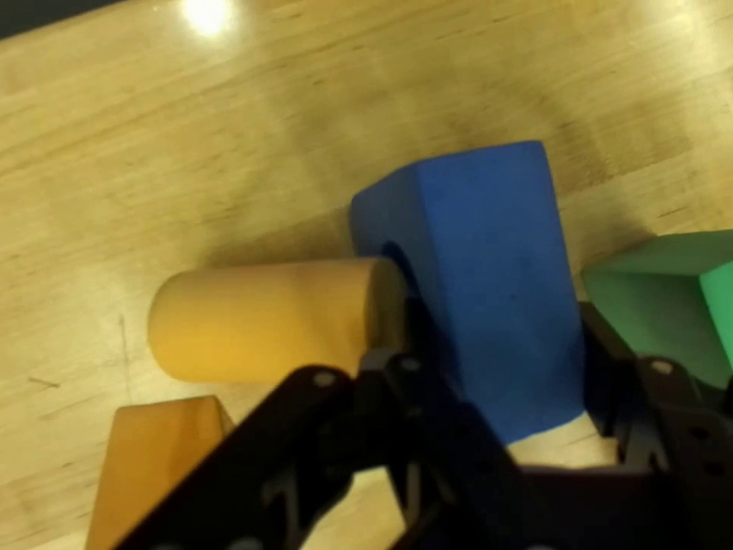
Q1. Can you tell me whether the spot at 491,210 or the spot at 255,335 is closer to the camera?
A1. spot at 491,210

Q2. Work out how far the spot at 466,486 is from the camera's viewpoint. I need it in centimetres. Roughly is fine.
A2. 8

Q3. For the spot at 370,85 and the blue block near 503,275, whose distance to the camera is larger?
A3. spot at 370,85

Q4. How long would a straight line from the blue block near 503,275 to the spot at 105,445 be (centimetres)? Roughly is fine.
A4. 16

Q5. I'd like to know the distance between the spot at 370,85 and the spot at 255,335. I need it in centimetres. Roughly is fine.
A5. 11

